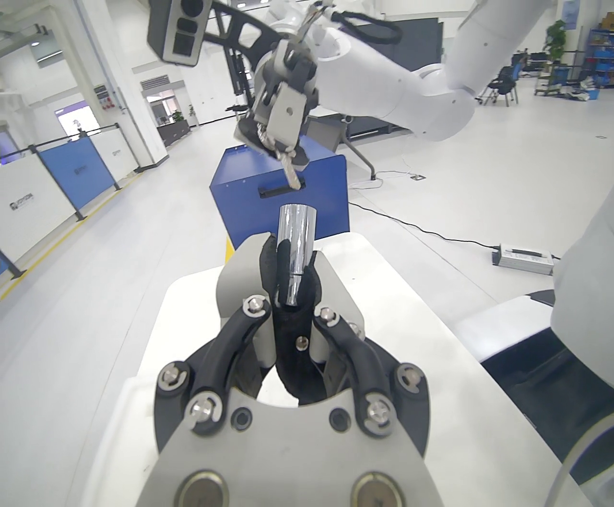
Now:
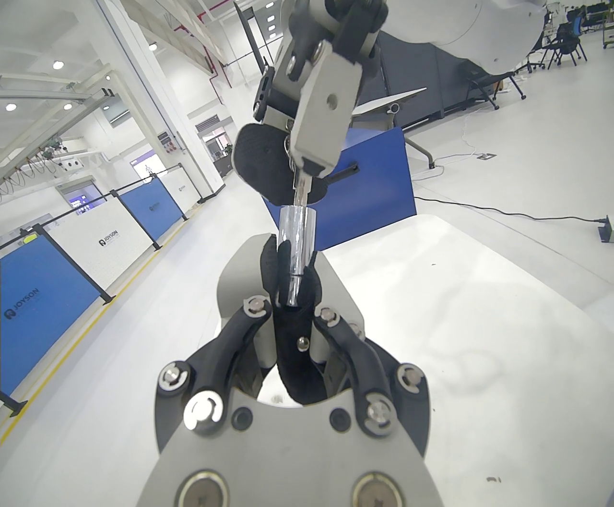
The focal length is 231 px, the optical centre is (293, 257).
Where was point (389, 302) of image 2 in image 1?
hidden
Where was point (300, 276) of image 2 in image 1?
moved
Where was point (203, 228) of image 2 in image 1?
[139, 201]
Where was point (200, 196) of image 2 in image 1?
[138, 164]
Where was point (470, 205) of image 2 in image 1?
[398, 220]
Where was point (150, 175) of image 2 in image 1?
[79, 133]
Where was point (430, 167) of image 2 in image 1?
[372, 178]
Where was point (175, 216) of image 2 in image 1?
[105, 184]
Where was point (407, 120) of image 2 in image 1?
[359, 129]
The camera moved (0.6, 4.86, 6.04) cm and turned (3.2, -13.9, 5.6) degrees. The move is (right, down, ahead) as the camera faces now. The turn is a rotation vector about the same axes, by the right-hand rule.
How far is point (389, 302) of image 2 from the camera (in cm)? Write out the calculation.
Same point in image 1: hidden, so can't triangulate
Depth by eye ≈ 41.0 cm
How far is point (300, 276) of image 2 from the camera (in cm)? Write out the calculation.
Same point in image 1: it moved, so can't triangulate
Depth by eye ≈ 11.2 cm
